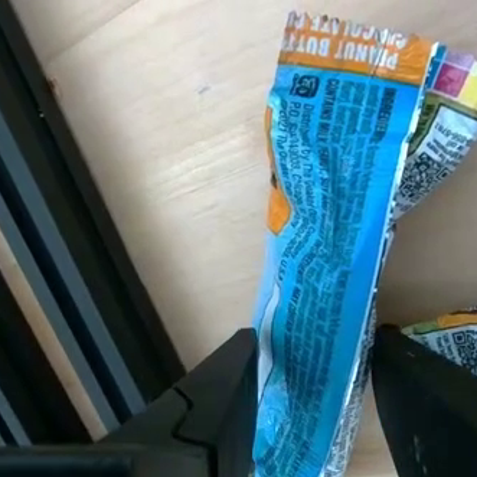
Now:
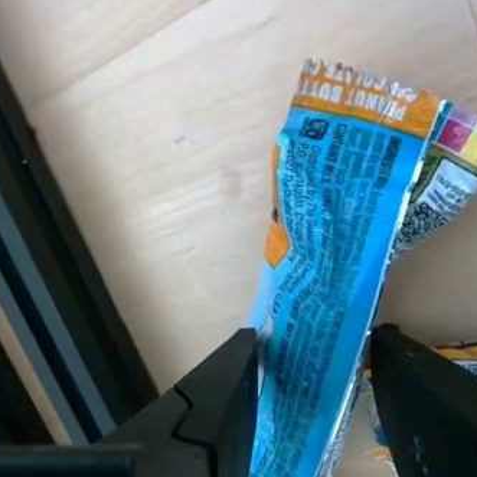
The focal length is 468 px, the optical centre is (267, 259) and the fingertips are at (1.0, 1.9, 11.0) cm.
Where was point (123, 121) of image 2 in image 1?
[144, 72]
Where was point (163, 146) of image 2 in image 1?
[185, 97]
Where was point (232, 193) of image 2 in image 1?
[256, 147]
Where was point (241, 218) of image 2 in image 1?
[264, 173]
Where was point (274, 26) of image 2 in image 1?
out of view
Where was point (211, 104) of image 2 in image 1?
[236, 51]
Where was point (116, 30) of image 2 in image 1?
out of view
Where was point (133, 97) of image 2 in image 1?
[155, 45]
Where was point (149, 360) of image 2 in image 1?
[170, 326]
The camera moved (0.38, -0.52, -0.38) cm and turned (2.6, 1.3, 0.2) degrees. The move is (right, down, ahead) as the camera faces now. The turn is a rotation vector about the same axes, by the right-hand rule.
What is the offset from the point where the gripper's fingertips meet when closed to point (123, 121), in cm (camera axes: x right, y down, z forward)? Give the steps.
Match in image 1: (144, 72)
Lens distortion: small
Without the rotation = (144, 72) rotated by (-2.6, -1.3, -0.2) degrees = (134, 96)
Parallax in y = 96 - 121 = -25 px
Pixels from centre = 96 - 259 = -163 px
Depth = (focal length * move down - pixels from centre * move ahead) / parallax = (468 * (-0.52) - (-163) * (-0.38)) / (-25) = (-243.36 - 61.94) / (-25) = -305.3 / (-25) = 12.2 cm
Right of the camera = (x - centre x) * depth / focal length = (123 - 267) * 12.2 / 468 = -3.8 cm
Down from the camera = (y - centre y) * depth / focal length = (121 - 259) * 12.2 / 468 = -3.6 cm
Offset = (right, down, depth) - fingertips = (-3.8, -3.6, 12.2) - (1.0, 1.9, 11.0) = (-4.8, -5.5, 1.2) cm
Between the fingers? no
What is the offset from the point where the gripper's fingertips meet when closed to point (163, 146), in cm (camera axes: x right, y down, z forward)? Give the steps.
Match in image 1: (185, 97)
Lens distortion: small
Without the rotation = (185, 97) rotated by (-2.6, -1.3, -0.2) degrees = (175, 120)
Parallax in y = 120 - 146 = -26 px
Pixels from centre = 120 - 259 = -139 px
Depth = (focal length * move down - pixels from centre * move ahead) / parallax = (468 * (-0.52) - (-139) * (-0.38)) / (-26) = (-243.36 - 52.82) / (-26) = -296.18 / (-26) = 11.4 cm
Right of the camera = (x - centre x) * depth / focal length = (163 - 267) * 11.4 / 468 = -2.5 cm
Down from the camera = (y - centre y) * depth / focal length = (146 - 259) * 11.4 / 468 = -2.8 cm
Offset = (right, down, depth) - fingertips = (-2.5, -2.8, 11.4) - (1.0, 1.9, 11.0) = (-3.5, -4.7, 0.4) cm
Between the fingers? no
